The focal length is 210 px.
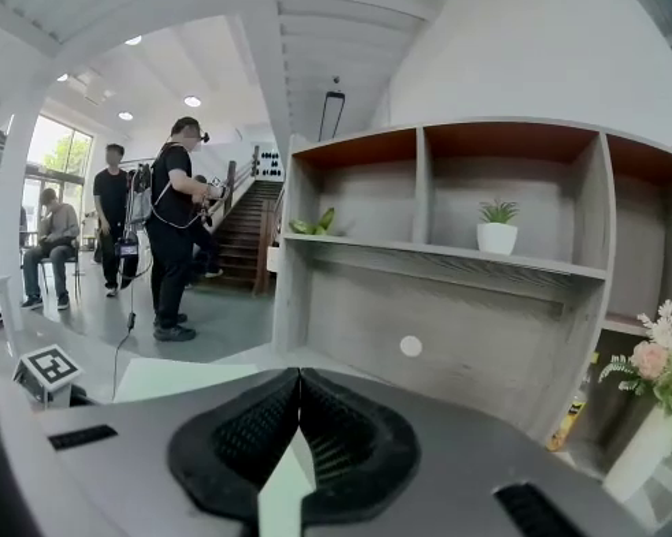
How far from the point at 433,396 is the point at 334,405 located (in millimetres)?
488

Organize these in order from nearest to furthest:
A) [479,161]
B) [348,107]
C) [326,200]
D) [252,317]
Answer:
[479,161]
[326,200]
[252,317]
[348,107]

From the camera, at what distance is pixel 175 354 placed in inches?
45.25

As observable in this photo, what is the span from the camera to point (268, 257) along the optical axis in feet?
6.257

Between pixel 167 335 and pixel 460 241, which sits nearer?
pixel 460 241

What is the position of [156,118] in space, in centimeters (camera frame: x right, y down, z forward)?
(-443.8, -397.2, 337.0)

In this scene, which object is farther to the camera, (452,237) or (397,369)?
(397,369)

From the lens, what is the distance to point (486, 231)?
12.02 inches

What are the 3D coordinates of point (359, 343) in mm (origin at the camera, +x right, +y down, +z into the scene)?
(65, 201, 538)

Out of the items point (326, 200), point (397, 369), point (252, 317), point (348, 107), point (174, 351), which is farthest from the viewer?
point (348, 107)

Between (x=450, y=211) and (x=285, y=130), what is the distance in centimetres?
315.0

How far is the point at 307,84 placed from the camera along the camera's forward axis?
1856 millimetres

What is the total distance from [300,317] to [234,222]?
4032 mm

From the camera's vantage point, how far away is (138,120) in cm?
324.1

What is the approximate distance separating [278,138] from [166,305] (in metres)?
2.790

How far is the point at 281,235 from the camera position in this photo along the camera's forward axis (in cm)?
49.4

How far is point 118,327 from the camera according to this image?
1228 mm

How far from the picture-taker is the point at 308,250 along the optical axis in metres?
0.579

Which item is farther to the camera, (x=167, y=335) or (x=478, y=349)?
(x=167, y=335)

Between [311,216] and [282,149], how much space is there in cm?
335.6

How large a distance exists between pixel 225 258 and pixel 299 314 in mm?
3031

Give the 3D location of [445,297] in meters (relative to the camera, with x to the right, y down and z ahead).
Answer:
(0.235, 0.060, 0.423)

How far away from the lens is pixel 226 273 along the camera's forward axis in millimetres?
2842
